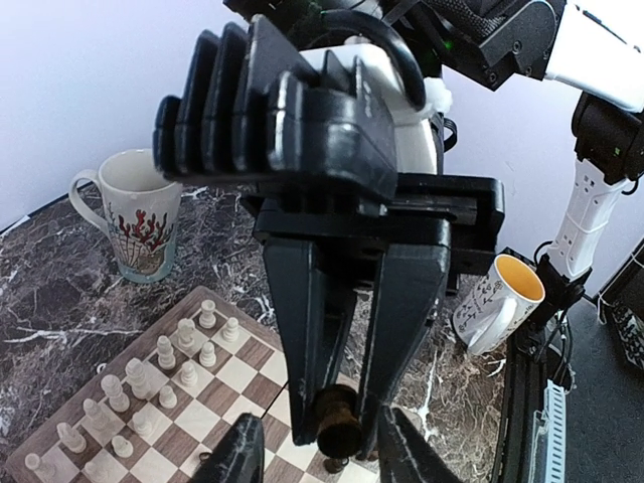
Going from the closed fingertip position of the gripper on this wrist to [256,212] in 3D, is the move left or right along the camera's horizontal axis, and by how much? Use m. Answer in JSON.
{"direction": "left", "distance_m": 0.026}

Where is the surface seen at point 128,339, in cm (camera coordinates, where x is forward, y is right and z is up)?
(32.4, -19.8, -10.3)

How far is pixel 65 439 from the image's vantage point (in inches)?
7.17

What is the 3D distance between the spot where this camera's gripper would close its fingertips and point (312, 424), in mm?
29

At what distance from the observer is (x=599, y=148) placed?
0.27 m

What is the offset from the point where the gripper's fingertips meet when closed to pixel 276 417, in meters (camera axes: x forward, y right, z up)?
(0.194, -0.036, -0.104)

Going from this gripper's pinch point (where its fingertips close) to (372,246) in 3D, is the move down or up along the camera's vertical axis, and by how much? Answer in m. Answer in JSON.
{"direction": "up", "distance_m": 0.053}

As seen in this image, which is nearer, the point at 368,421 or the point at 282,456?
the point at 368,421

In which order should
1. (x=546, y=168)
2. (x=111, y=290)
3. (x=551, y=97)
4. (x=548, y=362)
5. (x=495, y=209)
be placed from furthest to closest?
(x=546, y=168)
(x=551, y=97)
(x=548, y=362)
(x=111, y=290)
(x=495, y=209)

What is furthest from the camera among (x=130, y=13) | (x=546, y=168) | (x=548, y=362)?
(x=546, y=168)

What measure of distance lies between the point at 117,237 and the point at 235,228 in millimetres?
199

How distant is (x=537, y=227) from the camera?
0.66 meters

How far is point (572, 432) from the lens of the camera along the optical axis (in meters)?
0.35

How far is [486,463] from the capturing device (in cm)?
31.0

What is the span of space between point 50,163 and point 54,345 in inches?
11.91

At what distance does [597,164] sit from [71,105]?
0.71 metres

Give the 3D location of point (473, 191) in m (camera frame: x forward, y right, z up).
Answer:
(0.108, 0.054, 0.017)

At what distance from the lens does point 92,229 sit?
1.376 ft

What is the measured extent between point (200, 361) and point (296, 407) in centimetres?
21.9

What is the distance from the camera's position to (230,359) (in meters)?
0.32

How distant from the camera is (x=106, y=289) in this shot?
35.9 cm

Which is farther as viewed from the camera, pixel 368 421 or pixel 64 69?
pixel 64 69

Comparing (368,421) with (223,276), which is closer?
(368,421)

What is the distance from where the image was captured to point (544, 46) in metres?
0.13

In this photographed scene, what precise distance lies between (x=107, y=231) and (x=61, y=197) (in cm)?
20.1

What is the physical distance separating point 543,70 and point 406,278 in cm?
16.4

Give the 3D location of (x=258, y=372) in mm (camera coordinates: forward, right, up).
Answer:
(316, -53, -126)
